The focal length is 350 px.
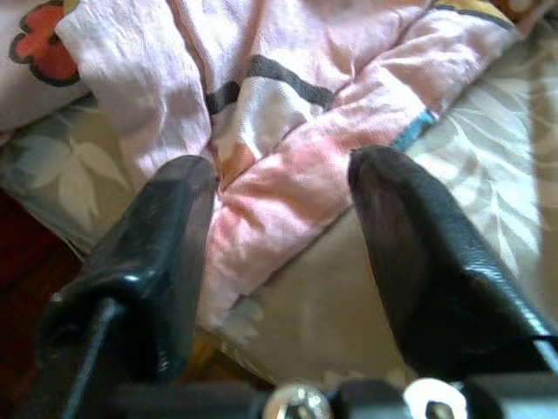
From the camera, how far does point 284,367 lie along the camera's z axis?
180mm

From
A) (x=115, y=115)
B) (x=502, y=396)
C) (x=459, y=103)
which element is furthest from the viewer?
(x=459, y=103)

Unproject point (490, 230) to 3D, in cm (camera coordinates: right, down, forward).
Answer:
(8.8, 0.9, 14.1)

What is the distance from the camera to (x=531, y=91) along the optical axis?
16.8 cm

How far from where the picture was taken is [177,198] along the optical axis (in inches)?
2.69

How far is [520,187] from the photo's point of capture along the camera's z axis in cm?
14.9

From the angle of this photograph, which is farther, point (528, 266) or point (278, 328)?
point (278, 328)

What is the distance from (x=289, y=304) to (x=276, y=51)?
4.54 inches

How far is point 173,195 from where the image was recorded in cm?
6.9

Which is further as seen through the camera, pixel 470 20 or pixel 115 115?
pixel 470 20

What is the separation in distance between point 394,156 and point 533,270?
9.6cm

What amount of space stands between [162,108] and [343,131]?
76 mm

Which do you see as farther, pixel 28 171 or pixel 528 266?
pixel 28 171

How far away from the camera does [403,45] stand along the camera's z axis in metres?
0.16

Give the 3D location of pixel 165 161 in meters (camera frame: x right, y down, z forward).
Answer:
(-0.047, -0.020, 0.149)

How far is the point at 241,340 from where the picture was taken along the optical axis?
0.17 meters

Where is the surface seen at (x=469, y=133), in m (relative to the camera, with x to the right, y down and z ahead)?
(0.089, -0.034, 0.159)

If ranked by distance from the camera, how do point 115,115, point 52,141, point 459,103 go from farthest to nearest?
point 52,141 → point 459,103 → point 115,115

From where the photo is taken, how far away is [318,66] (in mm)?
161

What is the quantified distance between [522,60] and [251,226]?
159 mm

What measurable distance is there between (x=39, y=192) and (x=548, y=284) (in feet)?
0.89

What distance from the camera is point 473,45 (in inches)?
6.27

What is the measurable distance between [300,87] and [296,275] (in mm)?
84
